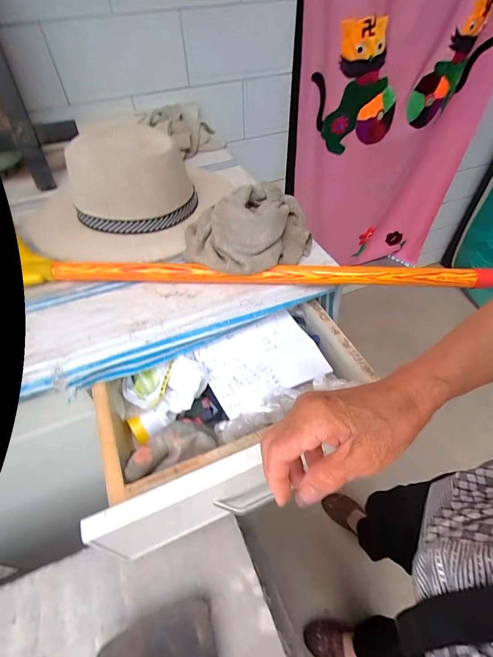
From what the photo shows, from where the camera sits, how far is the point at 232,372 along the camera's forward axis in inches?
17.31

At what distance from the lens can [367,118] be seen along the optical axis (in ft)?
3.328

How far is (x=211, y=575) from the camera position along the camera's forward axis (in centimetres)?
44.8

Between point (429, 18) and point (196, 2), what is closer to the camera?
point (196, 2)

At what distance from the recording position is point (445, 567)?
0.937 feet

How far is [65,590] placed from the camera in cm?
44.3

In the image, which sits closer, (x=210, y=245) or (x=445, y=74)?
(x=210, y=245)

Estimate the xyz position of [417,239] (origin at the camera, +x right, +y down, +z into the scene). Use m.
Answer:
(0.799, -0.417, 1.587)

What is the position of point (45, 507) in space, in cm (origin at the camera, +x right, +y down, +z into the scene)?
(-39.3, 35.0, 66.2)

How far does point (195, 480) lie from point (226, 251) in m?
0.269

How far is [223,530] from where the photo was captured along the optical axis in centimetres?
48.3

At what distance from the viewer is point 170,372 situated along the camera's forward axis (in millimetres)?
424

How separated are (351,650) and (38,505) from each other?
2.600 ft

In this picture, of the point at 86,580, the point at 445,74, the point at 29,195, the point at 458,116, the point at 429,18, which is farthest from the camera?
the point at 458,116

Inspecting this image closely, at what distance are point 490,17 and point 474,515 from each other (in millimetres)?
1340

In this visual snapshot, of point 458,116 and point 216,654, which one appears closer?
point 216,654

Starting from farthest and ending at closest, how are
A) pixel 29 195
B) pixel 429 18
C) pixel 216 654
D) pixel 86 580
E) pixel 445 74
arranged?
pixel 445 74 > pixel 429 18 > pixel 29 195 > pixel 86 580 > pixel 216 654

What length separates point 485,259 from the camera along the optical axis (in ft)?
4.571

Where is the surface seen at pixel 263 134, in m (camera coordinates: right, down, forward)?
(0.048, -0.541, 0.946)

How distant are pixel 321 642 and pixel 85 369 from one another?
35.52 inches

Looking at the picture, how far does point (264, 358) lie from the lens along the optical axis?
17.59 inches

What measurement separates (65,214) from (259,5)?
619mm

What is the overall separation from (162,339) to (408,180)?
131.0 centimetres
